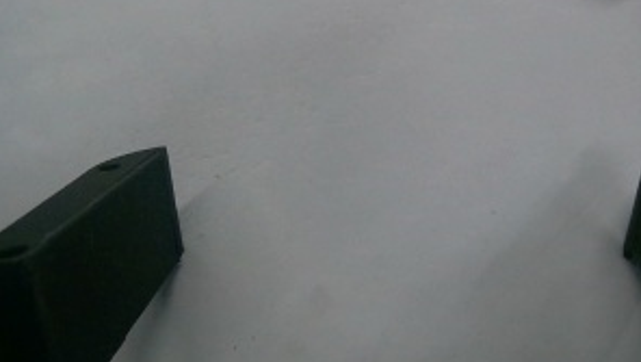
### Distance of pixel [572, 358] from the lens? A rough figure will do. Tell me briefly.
8 cm or so.

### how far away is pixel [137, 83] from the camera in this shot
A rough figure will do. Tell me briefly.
About 12 cm.

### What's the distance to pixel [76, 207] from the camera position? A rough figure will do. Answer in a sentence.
It's roughly 7 cm from the lens.

